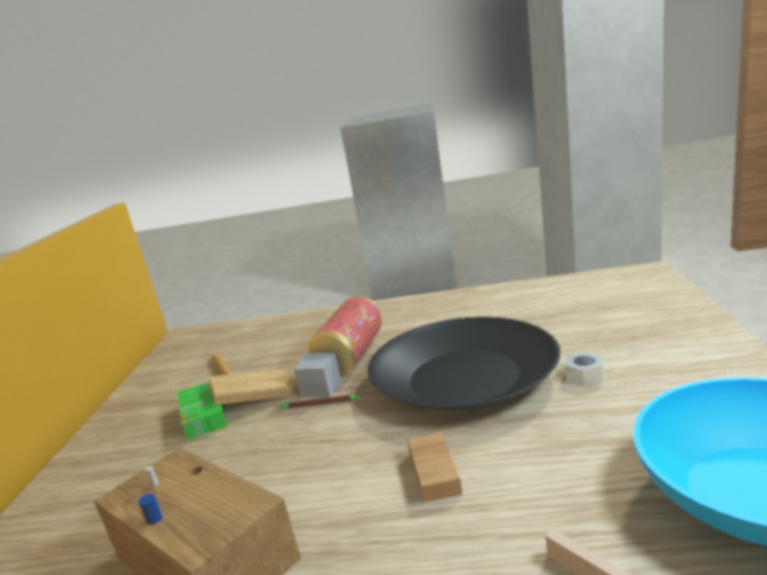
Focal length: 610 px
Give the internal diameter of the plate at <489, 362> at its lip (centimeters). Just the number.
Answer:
22.0
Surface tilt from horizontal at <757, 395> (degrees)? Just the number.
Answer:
64
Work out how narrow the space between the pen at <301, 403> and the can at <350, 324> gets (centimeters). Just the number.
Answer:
5.3
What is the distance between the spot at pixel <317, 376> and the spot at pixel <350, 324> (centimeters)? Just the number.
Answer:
9.2
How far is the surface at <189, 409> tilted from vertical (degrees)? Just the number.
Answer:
90
